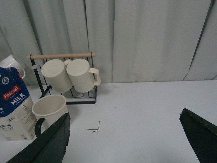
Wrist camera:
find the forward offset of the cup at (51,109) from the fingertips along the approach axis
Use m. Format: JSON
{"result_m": 0.263}
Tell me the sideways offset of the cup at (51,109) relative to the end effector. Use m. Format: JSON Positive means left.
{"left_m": 0.197}
